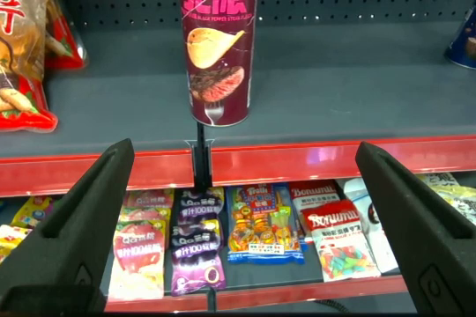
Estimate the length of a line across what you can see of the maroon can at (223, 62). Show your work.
Actual size ≈ 5.7 cm
Endpoints: (187, 62), (251, 62)
Size in pixels = 251 - 187 = 64 px
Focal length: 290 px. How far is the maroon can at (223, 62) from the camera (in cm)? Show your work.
Distance from the camera = focal length · actual size / size in pixels = 290 · 5.7 / 64 = 25.8 cm
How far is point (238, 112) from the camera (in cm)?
29.3
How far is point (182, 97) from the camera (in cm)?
33.8
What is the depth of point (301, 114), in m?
0.32
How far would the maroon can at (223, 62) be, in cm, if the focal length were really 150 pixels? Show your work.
Distance from the camera = focal length · actual size / size in pixels = 150 · 5.7 / 64 = 13.4 cm
